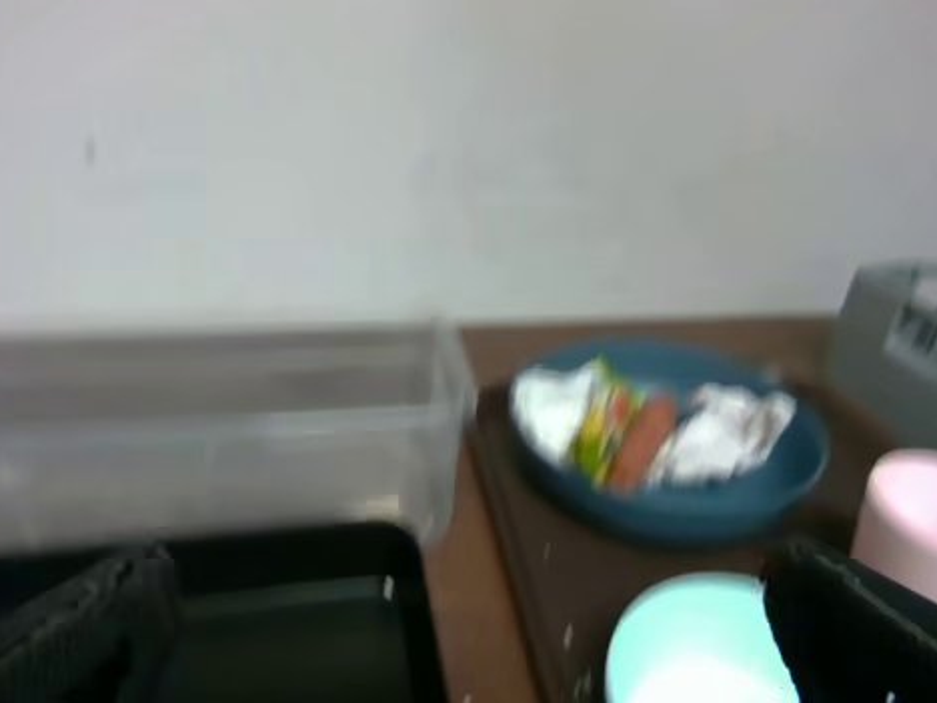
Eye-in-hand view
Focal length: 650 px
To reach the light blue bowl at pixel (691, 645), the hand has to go right.
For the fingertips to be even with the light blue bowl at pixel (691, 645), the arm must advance 0.13 m.
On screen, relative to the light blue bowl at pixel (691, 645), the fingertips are higher.
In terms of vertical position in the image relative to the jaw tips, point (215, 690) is further down.
